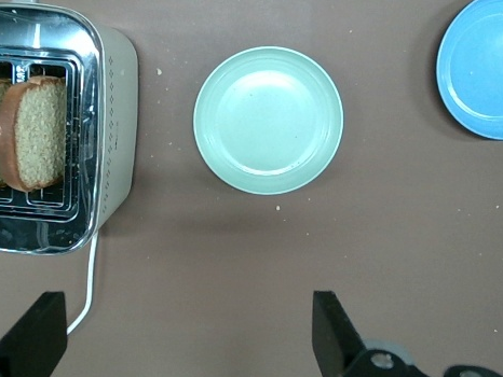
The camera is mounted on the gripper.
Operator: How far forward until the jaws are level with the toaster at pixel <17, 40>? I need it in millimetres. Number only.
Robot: 239
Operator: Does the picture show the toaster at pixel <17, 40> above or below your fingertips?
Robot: Above.
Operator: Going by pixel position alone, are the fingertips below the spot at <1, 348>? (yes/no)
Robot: No.
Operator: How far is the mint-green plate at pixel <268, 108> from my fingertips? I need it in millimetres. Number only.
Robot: 429
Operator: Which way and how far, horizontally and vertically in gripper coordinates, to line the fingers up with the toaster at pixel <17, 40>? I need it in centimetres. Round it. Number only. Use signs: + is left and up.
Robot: (+18, +14)
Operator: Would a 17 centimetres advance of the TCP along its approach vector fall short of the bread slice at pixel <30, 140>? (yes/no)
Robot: Yes.
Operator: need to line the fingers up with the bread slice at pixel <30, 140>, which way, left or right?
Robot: left
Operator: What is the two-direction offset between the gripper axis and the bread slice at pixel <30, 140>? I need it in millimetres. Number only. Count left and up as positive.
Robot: (+159, +45)
